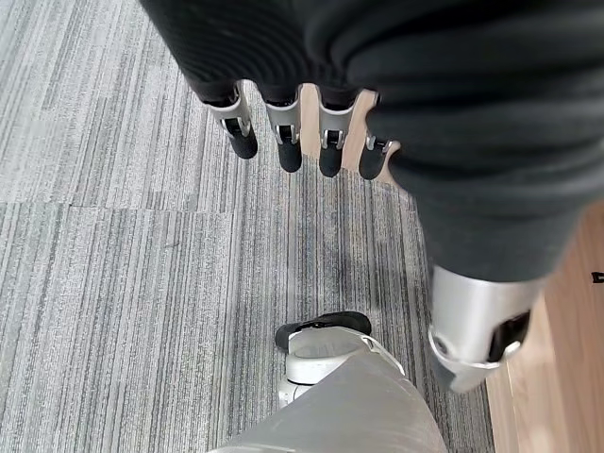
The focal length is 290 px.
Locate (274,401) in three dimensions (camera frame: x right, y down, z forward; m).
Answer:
(-0.061, 0.281, 0.519)

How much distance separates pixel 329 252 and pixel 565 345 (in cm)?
46.1

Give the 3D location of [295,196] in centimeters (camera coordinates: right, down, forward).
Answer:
(-2.7, -9.6, 62.6)

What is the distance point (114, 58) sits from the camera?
66.5 cm

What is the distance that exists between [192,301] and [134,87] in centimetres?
48.9

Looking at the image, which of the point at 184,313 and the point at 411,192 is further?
the point at 184,313

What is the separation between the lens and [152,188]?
592 millimetres

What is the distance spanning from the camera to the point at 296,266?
58.8 centimetres

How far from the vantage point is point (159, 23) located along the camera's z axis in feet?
0.22

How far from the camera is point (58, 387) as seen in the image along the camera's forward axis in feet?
1.58

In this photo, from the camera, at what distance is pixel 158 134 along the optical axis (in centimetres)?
62.5

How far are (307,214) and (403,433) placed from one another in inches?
20.57

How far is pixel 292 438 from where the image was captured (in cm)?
10.4

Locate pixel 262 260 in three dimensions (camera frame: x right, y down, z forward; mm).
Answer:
(-91, 38, 582)

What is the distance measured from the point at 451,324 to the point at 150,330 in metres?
0.56

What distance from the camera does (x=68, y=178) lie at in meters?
0.58

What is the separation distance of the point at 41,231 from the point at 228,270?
345 mm

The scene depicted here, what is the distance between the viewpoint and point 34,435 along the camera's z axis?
46.0cm

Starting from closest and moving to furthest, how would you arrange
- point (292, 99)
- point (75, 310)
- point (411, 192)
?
point (411, 192) → point (292, 99) → point (75, 310)

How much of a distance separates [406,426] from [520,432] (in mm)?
539

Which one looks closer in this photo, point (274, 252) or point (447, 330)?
point (447, 330)

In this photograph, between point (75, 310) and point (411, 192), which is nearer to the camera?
point (411, 192)

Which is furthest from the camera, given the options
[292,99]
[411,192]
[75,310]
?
[75,310]
